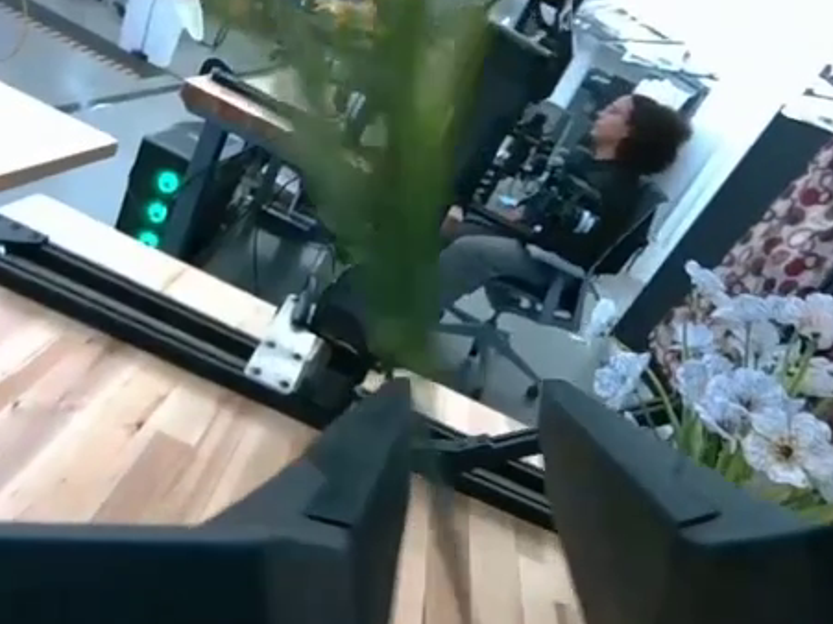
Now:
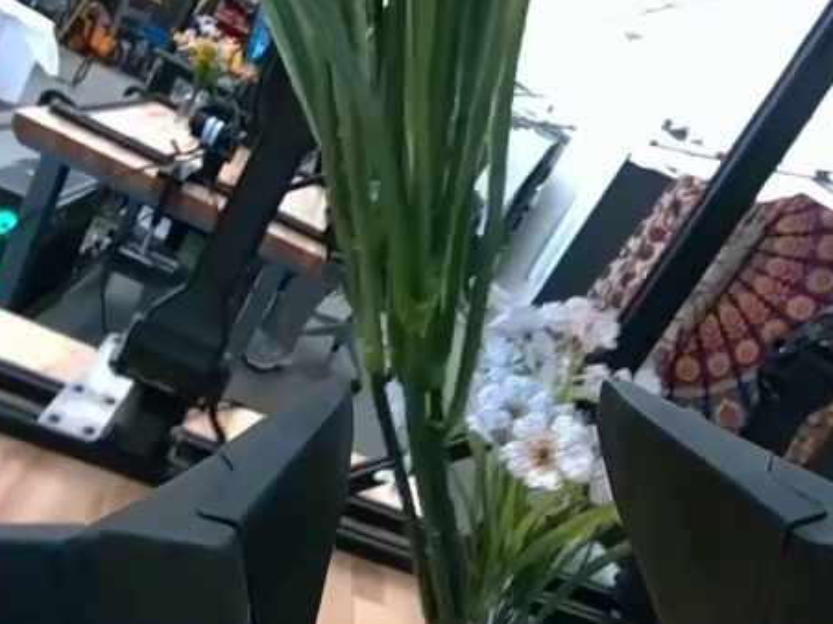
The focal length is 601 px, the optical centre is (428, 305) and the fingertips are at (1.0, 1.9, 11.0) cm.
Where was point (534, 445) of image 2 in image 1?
[775, 441]
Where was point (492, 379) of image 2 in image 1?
[711, 368]
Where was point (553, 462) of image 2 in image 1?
[796, 459]
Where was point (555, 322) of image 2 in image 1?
[792, 316]
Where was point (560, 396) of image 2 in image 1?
[789, 390]
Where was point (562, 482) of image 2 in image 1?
[809, 480]
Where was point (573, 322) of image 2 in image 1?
[816, 318]
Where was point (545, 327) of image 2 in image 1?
[773, 319]
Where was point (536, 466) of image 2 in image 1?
[778, 461]
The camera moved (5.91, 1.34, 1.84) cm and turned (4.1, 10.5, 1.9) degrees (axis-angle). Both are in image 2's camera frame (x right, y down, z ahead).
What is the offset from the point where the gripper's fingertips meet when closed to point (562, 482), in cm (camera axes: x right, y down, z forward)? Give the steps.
Same point in image 1: (809, 480)
Lens distortion: small
Without the rotation = (809, 480) rotated by (-4.1, -10.5, -1.9) degrees = (681, 499)
Disparity in x = 681 - 562 = 119 px
Pixels from centre = 681 - 428 = 253 px
Depth = (focal length * move right - pixels from centre * move ahead) / disparity = (601 * 5.91 - 253 * 1.84) / 119 = (3551.91 - 465.52) / 119 = 3086.39 / 119 = 25.9 cm
Right of the camera = (x - centre x) * depth / focal length = (562 - 428) * 25.9 / 601 = 5.8 cm
Down from the camera = (y - centre y) * depth / focal length = (482 - 305) * 25.9 / 601 = 7.6 cm
Offset = (right, down, depth) - fingertips = (5.8, 7.6, 25.9) - (1.0, 1.9, 11.0) = (4.8, 5.7, 14.9) cm
Between the fingers? no
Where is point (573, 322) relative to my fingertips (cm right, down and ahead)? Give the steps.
Same point in image 1: (816, 318)
Lens distortion: small
Without the rotation = (816, 318) rotated by (-4.1, -10.5, -1.9) degrees = (677, 348)
Disparity in x = 677 - 573 = 104 px
Pixels from centre = 677 - 428 = 249 px
Depth = (focal length * move right - pixels from centre * move ahead) / disparity = (601 * 5.91 - 249 * 1.84) / 104 = (3551.91 - 458.16) / 104 = 3093.75 / 104 = 29.7 cm
Right of the camera = (x - centre x) * depth / focal length = (573 - 428) * 29.7 / 601 = 7.2 cm
Down from the camera = (y - centre y) * depth / focal length = (322 - 305) * 29.7 / 601 = 0.8 cm
Offset = (right, down, depth) - fingertips = (7.2, 0.8, 29.7) - (1.0, 1.9, 11.0) = (6.2, -1.1, 18.7) cm
Between the fingers? no
